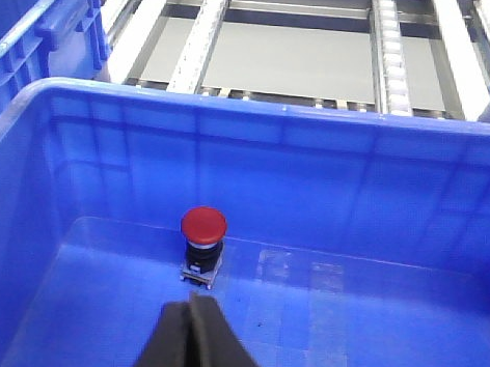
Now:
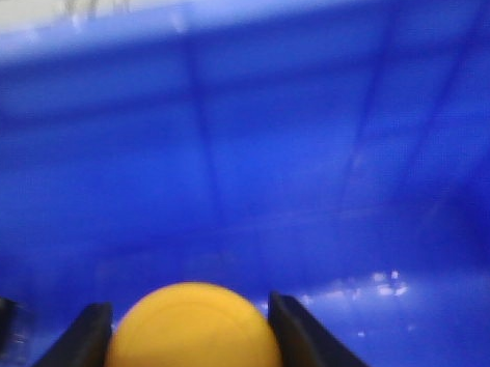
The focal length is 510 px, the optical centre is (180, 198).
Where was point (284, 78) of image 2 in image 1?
[411, 162]
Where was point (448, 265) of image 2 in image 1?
[470, 308]
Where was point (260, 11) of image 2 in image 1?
[411, 129]
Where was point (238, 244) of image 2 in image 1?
[345, 263]
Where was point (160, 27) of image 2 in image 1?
[367, 123]
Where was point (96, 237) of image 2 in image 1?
[266, 232]
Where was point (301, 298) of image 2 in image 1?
[379, 300]
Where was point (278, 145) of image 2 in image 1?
[394, 200]
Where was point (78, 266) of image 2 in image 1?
[248, 248]
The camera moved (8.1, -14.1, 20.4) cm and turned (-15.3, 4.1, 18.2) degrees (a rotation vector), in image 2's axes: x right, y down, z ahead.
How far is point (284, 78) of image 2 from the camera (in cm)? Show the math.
In image 1: (411, 162)
Lens distortion: small
Without the rotation = (411, 162) rotated by (15.3, -4.1, -18.2) degrees = (338, -46)
Disparity in y = -46 - 78 = -124 px
Pixels from centre = -46 - 198 = -244 px
Depth = (focal length * move down - pixels from centre * move ahead) / disparity = (510 * (-14.1) - (-244) * 20.4) / (-124) = (-7191 - (-4977.6)) / (-124) = -2213.4 / (-124) = 17.9 cm
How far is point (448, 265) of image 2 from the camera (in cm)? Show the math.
In image 1: (470, 308)
Lens distortion: small
Without the rotation = (470, 308) rotated by (15.3, -4.1, -18.2) degrees = (422, 84)
Disparity in y = 84 - 265 = -181 px
Pixels from centre = 84 - 198 = -114 px
Depth = (focal length * move down - pixels from centre * move ahead) / disparity = (510 * (-14.1) - (-114) * 20.4) / (-181) = (-7191 - (-2325.6)) / (-181) = -4865.4 / (-181) = 26.9 cm
